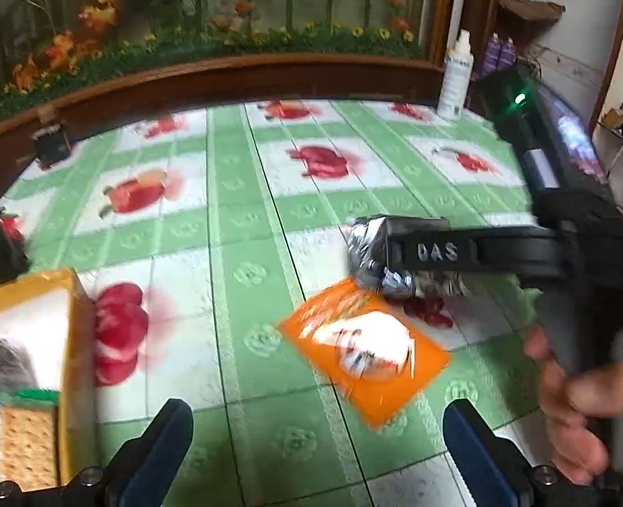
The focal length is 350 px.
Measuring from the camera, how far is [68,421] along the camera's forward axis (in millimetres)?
115

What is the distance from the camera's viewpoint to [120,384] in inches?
6.91

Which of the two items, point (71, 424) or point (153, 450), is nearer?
point (153, 450)

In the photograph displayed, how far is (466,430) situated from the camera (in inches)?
3.35

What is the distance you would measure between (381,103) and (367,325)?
51.4cm

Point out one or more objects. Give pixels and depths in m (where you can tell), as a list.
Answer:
- cracker pack (29, 443)
- silver foil packet (370, 259): 0.230 m
- green fruit-print tablecloth (259, 241): 0.276 m
- yellow snack box (66, 321)
- orange snack packet (363, 350): 0.187 m

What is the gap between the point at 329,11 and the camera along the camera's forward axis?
108.2 centimetres

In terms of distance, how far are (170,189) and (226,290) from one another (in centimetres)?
16.6

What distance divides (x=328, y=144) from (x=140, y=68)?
962 millimetres

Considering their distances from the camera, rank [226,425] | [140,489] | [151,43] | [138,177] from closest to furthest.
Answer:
1. [140,489]
2. [226,425]
3. [138,177]
4. [151,43]

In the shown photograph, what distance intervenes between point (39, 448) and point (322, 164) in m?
0.363

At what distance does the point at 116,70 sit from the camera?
0.940m

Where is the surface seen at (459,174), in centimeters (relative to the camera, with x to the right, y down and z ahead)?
(17.8, -10.0, 39.2)

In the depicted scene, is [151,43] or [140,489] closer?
[140,489]

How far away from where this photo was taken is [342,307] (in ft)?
0.703

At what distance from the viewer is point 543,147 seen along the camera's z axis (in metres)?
0.114

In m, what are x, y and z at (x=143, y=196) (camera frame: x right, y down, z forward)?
(-0.174, -0.064, 0.331)

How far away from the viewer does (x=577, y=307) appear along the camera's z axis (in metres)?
0.105
